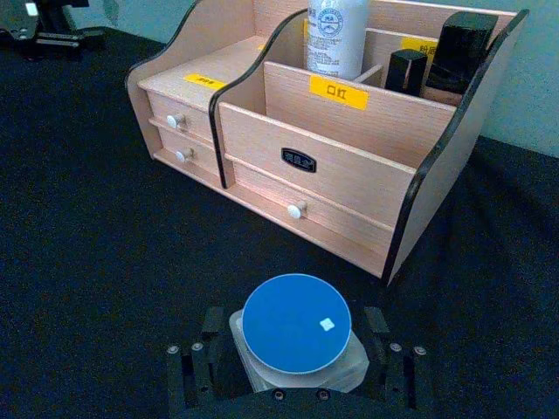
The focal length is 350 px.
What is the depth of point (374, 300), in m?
0.237
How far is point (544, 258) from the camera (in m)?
0.253
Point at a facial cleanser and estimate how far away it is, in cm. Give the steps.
Location: (335, 35)
Opposite edges: (308, 38), (364, 39)
Size in pixels = √((364 - 308)² + (39 - 38)²) = 56 px
Physical size ≈ 4.2 cm
Depth = focal length · physical size / size in pixels = 350 · 4.2 / 56 = 26.2 cm
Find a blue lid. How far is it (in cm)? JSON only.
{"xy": [297, 325], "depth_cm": 16.5}
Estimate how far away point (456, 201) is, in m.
0.304
